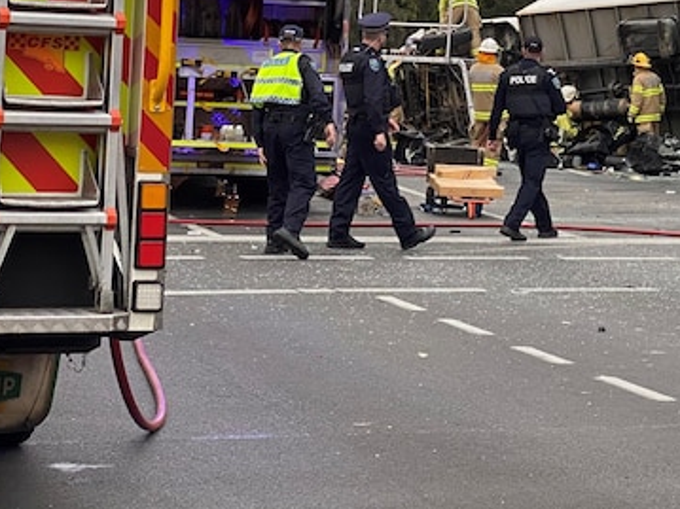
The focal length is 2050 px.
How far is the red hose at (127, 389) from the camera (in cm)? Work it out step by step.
Endpoints: (120, 339), (152, 435)
Physical span ≈ 41.6 cm
Span in pixels = sqrt((152 - 120)^2 + (435 - 339)^2) = 101 px
Distance = focal length * physical span / span in pixels = 2050 * 41.6 / 101 = 844.4 cm
